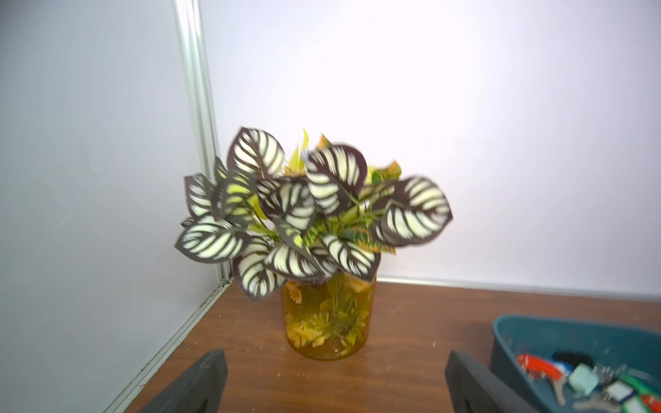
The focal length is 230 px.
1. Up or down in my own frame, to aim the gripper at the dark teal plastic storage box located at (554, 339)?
Down
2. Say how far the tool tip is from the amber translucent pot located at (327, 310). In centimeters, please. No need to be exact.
~23 cm
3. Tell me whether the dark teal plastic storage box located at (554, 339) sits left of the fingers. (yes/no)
No
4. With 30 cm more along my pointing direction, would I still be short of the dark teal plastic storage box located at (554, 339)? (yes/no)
No
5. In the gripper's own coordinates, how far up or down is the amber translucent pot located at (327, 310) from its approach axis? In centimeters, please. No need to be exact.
Down by 16 cm
